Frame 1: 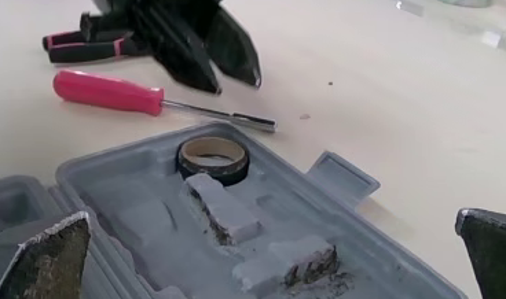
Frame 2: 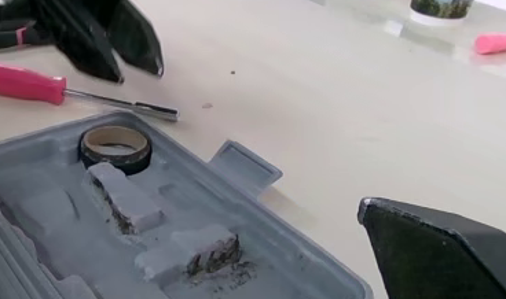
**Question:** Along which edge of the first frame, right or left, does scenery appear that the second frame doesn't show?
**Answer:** left

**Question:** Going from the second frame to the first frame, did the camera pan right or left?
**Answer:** left

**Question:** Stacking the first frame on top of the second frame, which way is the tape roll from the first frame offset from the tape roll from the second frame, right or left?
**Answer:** right

